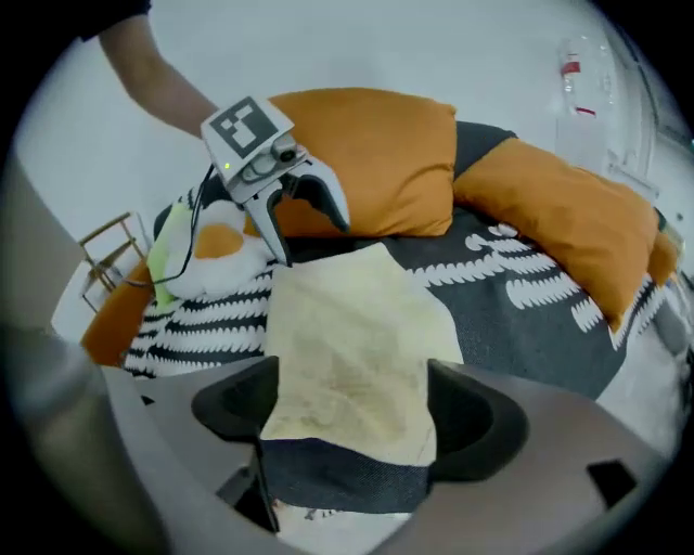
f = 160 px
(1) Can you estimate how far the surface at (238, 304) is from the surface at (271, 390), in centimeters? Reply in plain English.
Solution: The segment joining the surface at (271, 390) and the surface at (238, 304) has a length of 29.3 centimeters.
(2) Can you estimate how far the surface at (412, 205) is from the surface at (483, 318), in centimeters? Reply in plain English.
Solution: The segment joining the surface at (483, 318) and the surface at (412, 205) has a length of 24.8 centimeters.
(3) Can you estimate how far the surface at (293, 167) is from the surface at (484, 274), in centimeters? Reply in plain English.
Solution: The segment joining the surface at (484, 274) and the surface at (293, 167) has a length of 31.4 centimeters.
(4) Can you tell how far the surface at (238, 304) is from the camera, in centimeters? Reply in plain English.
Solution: The surface at (238, 304) has a depth from the camera of 29.8 centimeters.
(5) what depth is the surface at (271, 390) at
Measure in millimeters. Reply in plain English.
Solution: Relative to the camera, the surface at (271, 390) sits at a depth of 71 millimeters.
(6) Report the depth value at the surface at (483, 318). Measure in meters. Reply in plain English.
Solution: The depth of the surface at (483, 318) is 0.175 meters.
